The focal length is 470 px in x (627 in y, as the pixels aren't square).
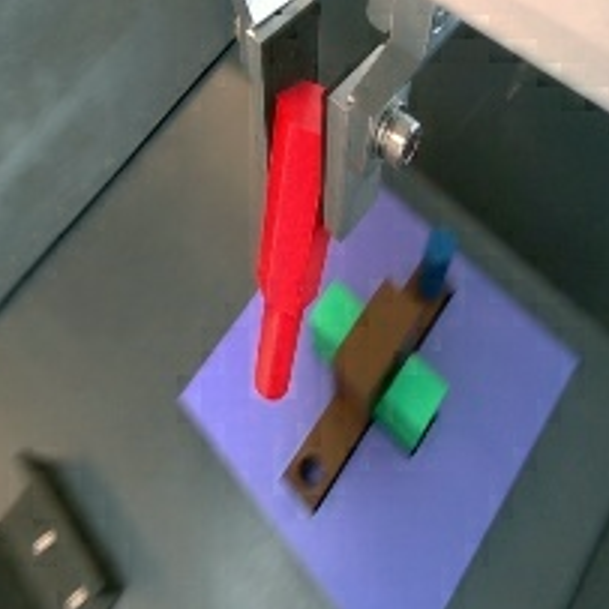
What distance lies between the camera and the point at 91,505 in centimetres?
43.0

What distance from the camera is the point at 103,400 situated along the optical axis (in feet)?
1.503

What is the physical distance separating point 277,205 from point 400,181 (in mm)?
381

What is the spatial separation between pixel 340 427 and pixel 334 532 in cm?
5.8

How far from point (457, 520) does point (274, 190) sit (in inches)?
10.94

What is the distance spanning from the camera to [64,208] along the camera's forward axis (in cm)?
51.0

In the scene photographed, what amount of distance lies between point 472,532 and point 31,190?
49.4 centimetres

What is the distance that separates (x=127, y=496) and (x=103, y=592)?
0.071m

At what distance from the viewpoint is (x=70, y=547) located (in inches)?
14.70

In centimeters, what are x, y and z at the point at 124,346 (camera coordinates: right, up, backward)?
(-18.4, -3.2, -47.3)

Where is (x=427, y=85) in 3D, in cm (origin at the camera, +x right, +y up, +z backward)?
(11.7, 15.7, -44.3)

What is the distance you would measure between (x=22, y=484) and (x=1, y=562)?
0.054 meters

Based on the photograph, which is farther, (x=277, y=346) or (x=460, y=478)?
(x=460, y=478)

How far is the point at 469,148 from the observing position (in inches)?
17.56

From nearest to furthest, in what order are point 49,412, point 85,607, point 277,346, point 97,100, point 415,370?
point 277,346 < point 415,370 < point 85,607 < point 49,412 < point 97,100

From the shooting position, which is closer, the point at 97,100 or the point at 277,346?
the point at 277,346

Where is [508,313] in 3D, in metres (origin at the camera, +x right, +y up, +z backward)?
(0.169, -0.005, -0.393)

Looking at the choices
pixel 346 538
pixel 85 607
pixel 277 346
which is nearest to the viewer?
pixel 277 346

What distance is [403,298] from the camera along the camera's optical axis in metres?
0.321

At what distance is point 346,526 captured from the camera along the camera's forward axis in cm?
35.7

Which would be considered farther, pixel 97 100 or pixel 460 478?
pixel 97 100

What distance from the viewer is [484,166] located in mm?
444

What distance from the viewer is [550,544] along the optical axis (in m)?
0.391
